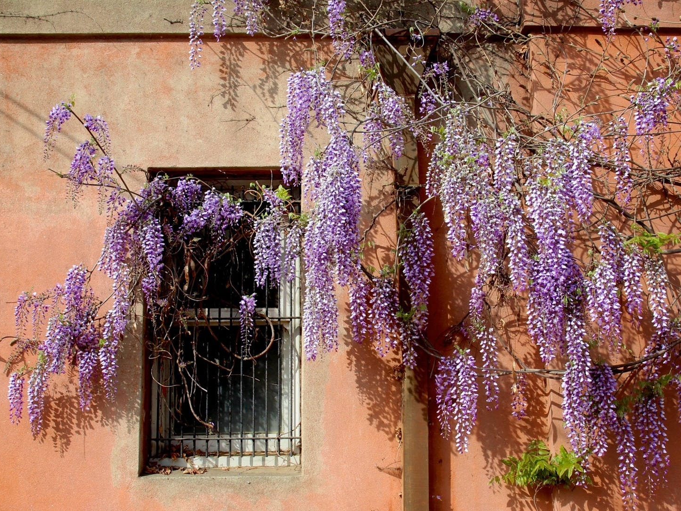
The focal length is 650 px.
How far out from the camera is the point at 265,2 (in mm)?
3615

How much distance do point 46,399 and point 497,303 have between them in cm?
238

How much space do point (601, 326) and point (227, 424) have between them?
194 cm

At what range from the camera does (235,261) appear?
11.6ft

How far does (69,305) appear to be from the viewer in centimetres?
328

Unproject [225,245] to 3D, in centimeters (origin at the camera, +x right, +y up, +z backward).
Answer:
(-61, 5, -347)

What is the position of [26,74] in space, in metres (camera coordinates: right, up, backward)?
(-1.73, 0.99, -3.54)

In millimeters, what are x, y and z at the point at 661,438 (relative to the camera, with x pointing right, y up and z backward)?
(1526, -868, -3140)

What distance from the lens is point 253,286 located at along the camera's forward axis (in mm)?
3557

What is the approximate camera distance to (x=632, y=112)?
11.4 feet

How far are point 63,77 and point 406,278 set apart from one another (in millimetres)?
2159

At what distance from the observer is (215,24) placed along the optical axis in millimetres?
3474

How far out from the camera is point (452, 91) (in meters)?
3.46

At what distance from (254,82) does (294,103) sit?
0.38 m

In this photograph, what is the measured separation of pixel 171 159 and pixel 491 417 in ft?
7.07

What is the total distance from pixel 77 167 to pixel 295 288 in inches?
50.8

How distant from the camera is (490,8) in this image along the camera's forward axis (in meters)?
3.68

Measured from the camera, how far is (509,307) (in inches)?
135
